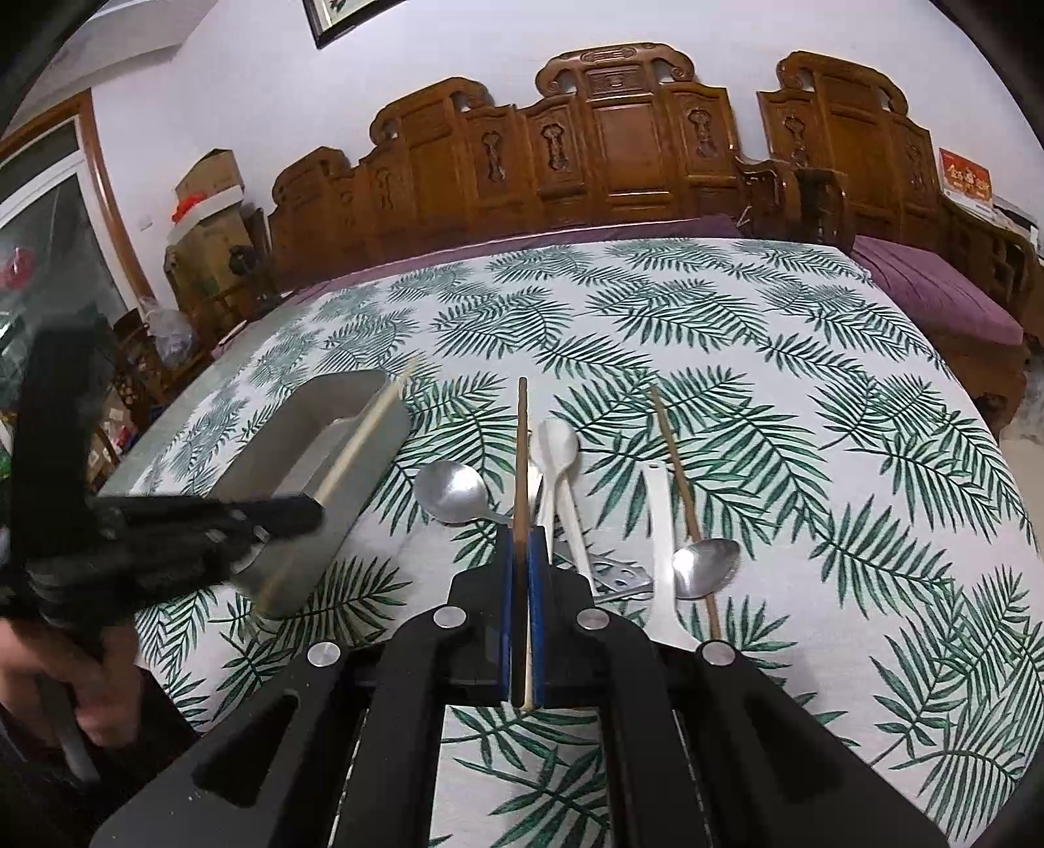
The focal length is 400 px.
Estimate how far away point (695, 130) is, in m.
0.88
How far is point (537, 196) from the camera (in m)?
1.16
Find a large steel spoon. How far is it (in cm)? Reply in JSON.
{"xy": [451, 491], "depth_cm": 25.2}
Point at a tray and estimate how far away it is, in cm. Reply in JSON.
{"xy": [366, 483], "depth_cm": 28.4}
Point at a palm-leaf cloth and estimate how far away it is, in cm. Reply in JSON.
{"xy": [751, 340], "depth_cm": 32.3}
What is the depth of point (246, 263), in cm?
147.7
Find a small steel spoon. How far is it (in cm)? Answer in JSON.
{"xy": [706, 563], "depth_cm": 18.3}
